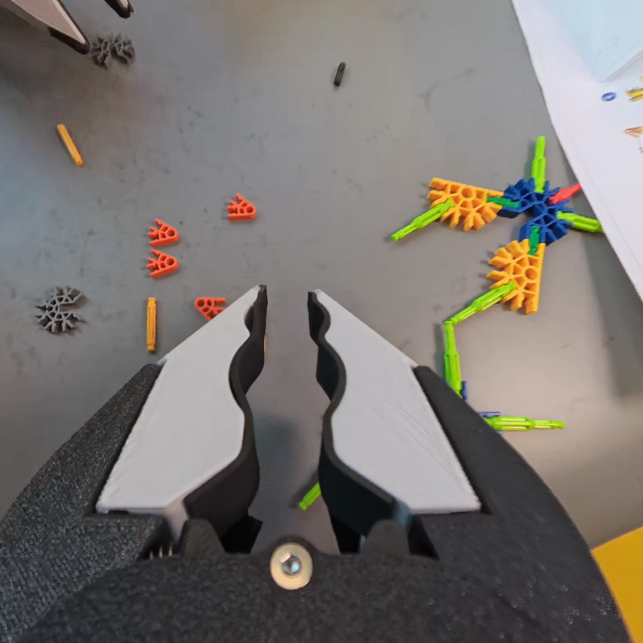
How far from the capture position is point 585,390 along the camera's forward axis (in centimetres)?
18.5

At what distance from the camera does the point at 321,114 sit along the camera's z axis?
0.691 feet

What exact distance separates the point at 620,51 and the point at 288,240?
0.220 m

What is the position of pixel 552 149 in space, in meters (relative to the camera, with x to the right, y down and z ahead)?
(0.128, -0.096, 0.222)

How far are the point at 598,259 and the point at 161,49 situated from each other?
0.268 metres

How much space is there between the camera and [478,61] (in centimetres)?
23.4

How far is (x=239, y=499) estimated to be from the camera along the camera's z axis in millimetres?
70

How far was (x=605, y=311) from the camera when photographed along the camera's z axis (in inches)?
7.78

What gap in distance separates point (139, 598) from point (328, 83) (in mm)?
246

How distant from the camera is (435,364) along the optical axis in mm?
180

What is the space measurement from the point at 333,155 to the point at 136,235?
113mm

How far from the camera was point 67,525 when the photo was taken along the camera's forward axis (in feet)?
0.183

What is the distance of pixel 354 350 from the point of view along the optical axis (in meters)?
0.102

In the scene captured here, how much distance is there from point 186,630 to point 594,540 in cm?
19.0

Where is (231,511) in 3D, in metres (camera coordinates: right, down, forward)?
(-0.018, 0.037, 0.069)

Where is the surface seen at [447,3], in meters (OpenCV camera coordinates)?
(0.077, -0.199, 0.244)

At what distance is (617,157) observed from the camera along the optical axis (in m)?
0.215
